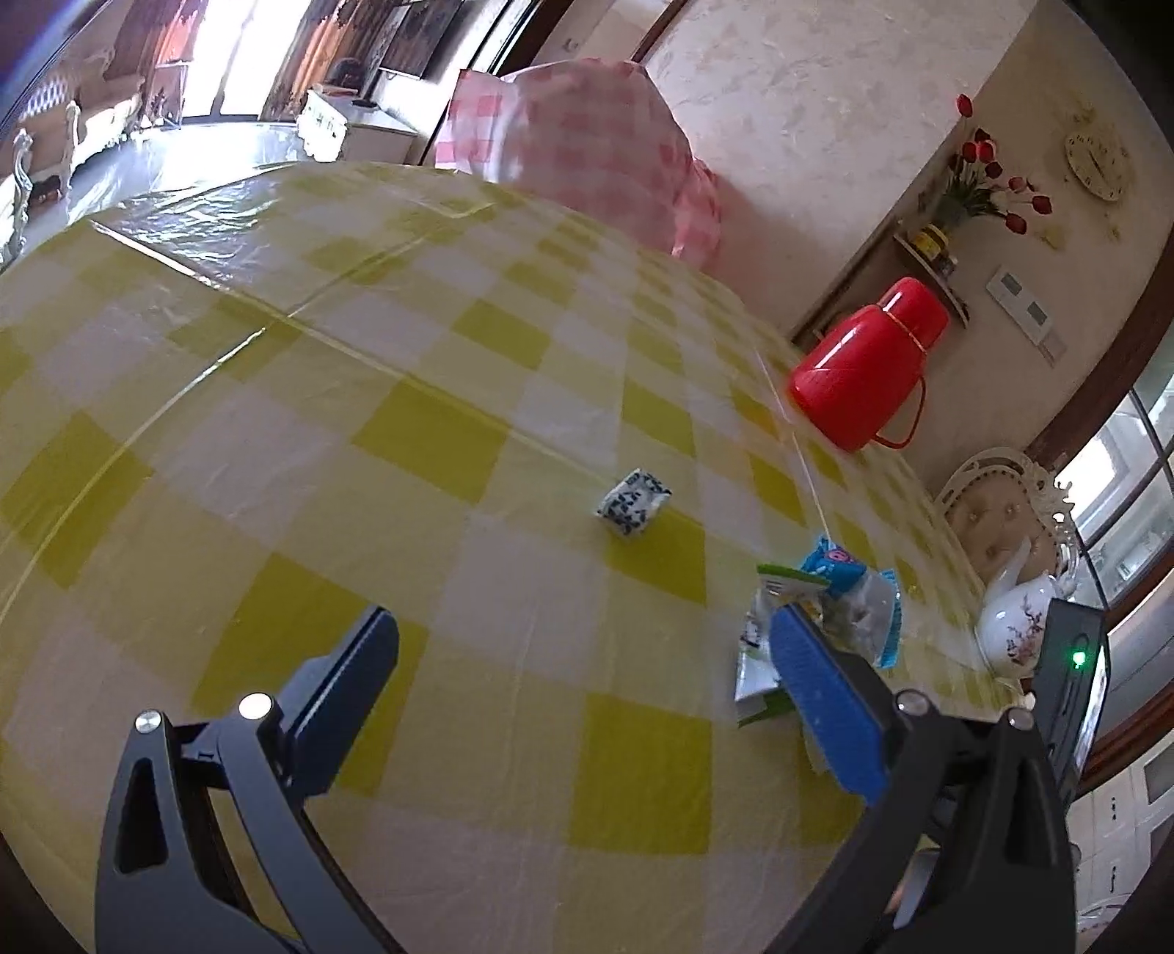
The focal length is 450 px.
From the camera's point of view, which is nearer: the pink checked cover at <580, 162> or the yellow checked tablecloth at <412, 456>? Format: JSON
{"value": "yellow checked tablecloth"}
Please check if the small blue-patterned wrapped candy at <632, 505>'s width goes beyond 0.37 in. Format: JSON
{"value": true}
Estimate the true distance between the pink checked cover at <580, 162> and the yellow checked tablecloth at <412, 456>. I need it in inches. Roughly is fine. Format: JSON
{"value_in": 38}
